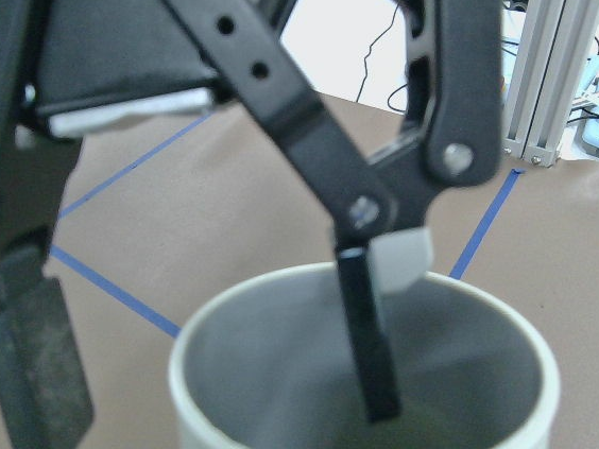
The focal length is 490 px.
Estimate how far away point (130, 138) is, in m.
0.652
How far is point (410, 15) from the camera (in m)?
0.090
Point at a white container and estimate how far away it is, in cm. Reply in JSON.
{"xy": [262, 375], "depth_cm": 15.0}
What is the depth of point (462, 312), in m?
0.139
